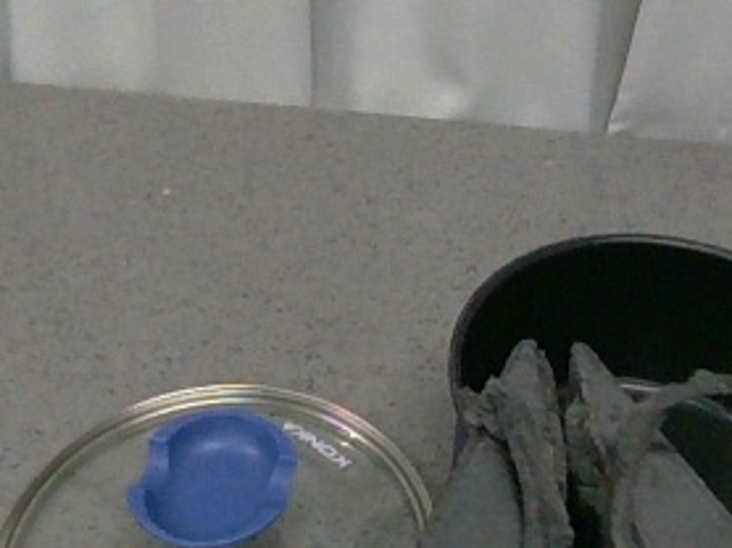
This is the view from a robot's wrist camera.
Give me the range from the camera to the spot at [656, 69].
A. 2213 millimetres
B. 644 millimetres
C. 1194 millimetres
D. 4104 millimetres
B
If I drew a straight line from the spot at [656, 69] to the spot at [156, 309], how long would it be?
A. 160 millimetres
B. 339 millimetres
B
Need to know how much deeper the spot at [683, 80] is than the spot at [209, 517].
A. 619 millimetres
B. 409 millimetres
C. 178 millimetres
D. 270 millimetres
D
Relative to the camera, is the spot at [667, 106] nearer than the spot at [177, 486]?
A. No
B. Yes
A
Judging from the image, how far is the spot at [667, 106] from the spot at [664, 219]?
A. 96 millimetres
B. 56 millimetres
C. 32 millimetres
A
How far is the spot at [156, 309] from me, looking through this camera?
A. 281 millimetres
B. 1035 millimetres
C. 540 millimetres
C
